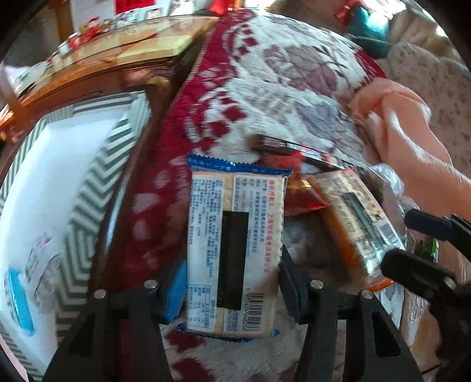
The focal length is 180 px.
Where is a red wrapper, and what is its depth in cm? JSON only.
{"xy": [297, 194], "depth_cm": 12.6}
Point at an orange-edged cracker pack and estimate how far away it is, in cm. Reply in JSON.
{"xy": [353, 220], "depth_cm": 11.6}
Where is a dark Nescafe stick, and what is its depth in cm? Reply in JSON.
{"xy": [294, 147], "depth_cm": 17.7}
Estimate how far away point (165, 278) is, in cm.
8.1
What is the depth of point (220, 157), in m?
0.17
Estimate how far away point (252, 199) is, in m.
0.10
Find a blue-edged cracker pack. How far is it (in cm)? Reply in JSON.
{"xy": [235, 244], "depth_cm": 9.7}
